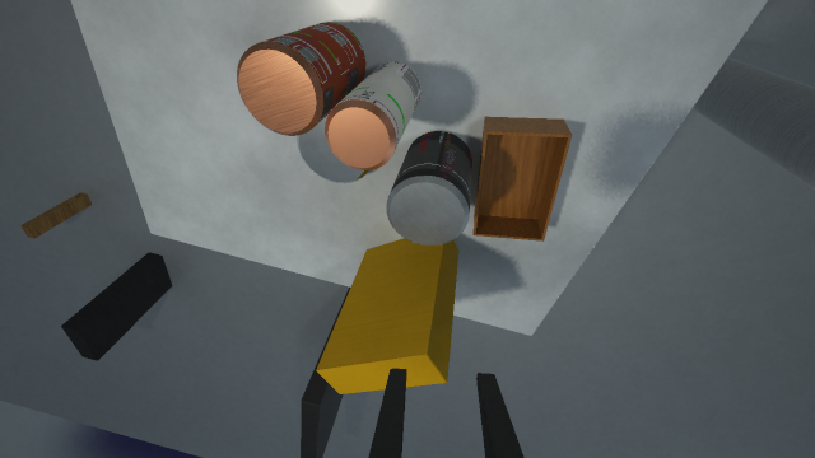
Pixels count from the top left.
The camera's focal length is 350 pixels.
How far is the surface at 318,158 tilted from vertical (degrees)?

90°

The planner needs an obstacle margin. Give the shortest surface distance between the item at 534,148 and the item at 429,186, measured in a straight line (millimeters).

8 millimeters

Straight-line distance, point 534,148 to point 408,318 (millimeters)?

217 millimeters

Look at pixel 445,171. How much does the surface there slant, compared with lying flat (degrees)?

90°

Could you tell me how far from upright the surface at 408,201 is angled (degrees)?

90°

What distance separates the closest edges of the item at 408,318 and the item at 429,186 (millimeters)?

52 millimeters

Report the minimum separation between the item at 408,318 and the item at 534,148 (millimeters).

38 millimeters

